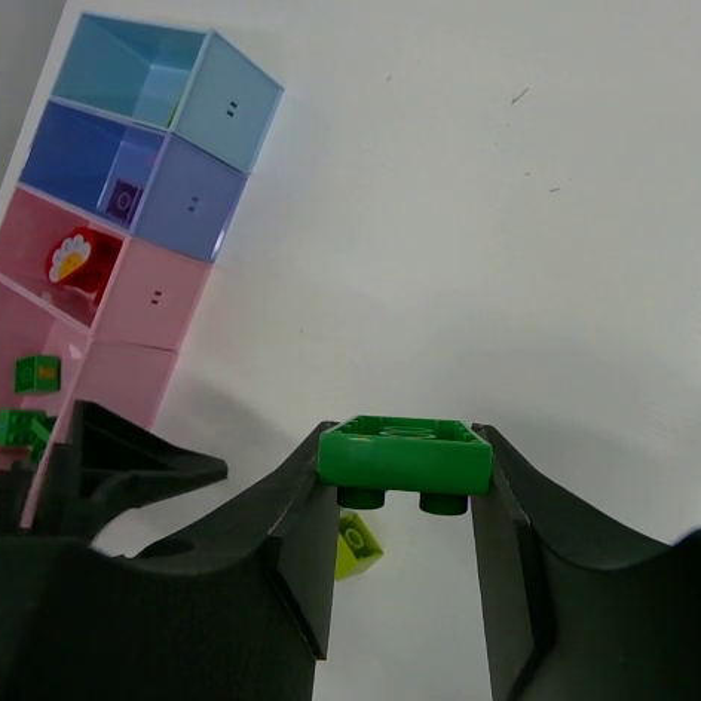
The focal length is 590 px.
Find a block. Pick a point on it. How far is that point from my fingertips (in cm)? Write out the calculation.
Where the fingertips would meet: pixel (405, 437), depth: about 14.9 cm
Block: pixel (37, 370), depth: about 49.7 cm
Forward = object depth - fingertip depth = 49.7 - 14.9 = 34.8 cm
Right of the fingertips: about -32.2 cm
Down from the fingertips: about -0.6 cm
Distance = sqrt(forward^2 + right^2 + down^2) = sqrt(34.8^2 + (-32.2)^2 + (-0.6)^2) = 47.4 cm
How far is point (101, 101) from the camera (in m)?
0.50
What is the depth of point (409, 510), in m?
0.35
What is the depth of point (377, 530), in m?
0.36
